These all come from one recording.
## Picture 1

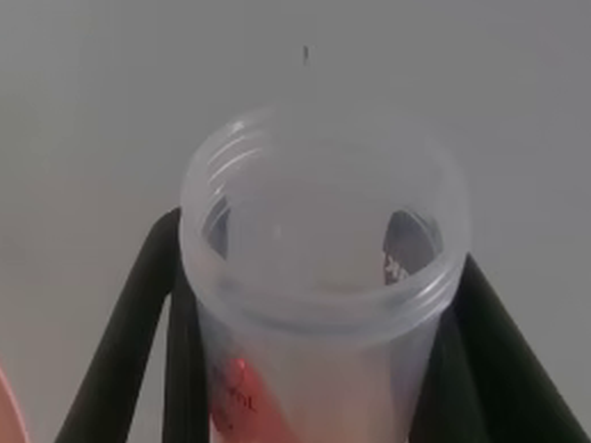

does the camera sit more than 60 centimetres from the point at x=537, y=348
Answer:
no
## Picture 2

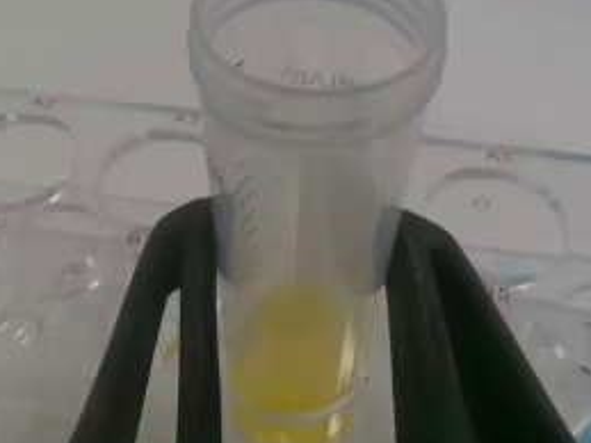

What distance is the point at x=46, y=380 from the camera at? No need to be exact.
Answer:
approx. 21 centimetres
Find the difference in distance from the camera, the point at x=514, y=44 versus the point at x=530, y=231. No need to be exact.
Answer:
approx. 5 centimetres
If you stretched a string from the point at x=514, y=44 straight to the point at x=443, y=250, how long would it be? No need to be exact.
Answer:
approx. 22 centimetres
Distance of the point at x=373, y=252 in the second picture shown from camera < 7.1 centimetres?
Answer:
no
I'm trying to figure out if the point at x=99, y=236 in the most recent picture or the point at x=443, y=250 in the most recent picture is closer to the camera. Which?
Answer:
the point at x=443, y=250 in the most recent picture
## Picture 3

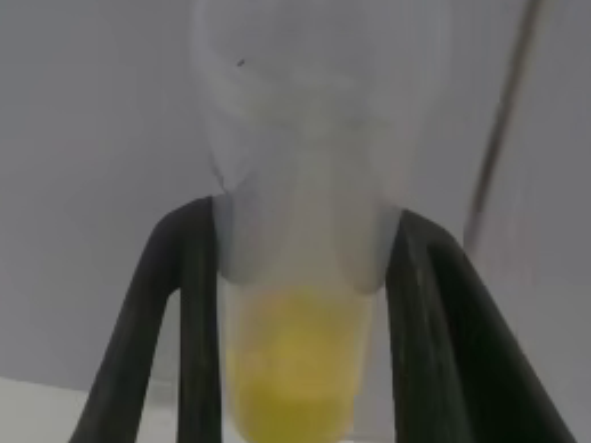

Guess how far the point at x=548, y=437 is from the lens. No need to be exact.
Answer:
approx. 8 centimetres
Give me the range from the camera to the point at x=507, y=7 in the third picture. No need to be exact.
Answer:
approx. 28 centimetres
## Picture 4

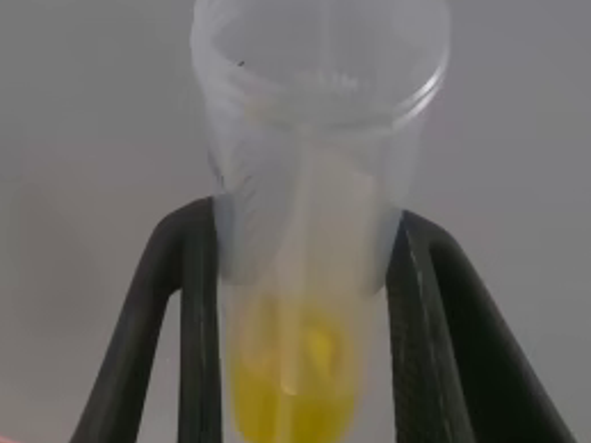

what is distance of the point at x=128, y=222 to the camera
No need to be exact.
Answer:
approx. 30 centimetres
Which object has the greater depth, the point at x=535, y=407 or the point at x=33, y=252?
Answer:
the point at x=33, y=252
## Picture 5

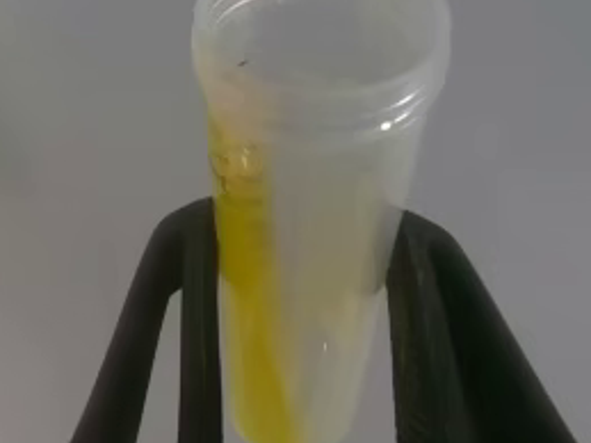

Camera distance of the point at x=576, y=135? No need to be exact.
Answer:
approx. 31 centimetres
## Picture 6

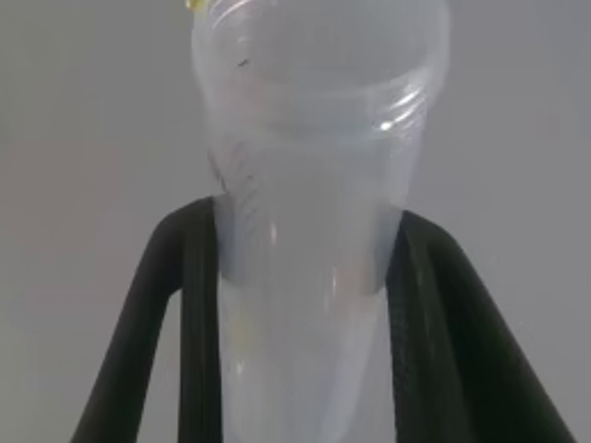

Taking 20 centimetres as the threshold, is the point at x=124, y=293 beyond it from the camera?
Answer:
yes
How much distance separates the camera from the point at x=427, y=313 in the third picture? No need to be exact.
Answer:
approx. 10 centimetres
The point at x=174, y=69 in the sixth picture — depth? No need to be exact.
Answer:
approx. 28 centimetres
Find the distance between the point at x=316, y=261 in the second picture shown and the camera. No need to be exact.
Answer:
approx. 12 centimetres
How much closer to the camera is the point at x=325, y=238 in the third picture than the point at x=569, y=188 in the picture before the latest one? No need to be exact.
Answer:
20 centimetres
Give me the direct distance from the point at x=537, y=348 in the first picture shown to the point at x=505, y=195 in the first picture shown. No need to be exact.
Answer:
approx. 6 centimetres
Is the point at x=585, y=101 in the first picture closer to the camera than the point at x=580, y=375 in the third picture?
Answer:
yes
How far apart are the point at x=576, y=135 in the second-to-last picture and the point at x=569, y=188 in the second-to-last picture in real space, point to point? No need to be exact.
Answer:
approx. 2 centimetres
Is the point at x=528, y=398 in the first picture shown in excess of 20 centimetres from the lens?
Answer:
no
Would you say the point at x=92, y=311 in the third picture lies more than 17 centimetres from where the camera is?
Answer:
yes
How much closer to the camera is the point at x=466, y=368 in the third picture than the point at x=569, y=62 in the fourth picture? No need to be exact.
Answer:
18 centimetres
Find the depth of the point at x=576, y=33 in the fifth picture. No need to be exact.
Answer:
approx. 30 centimetres
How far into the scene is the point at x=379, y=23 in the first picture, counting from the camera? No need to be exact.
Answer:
approx. 30 centimetres
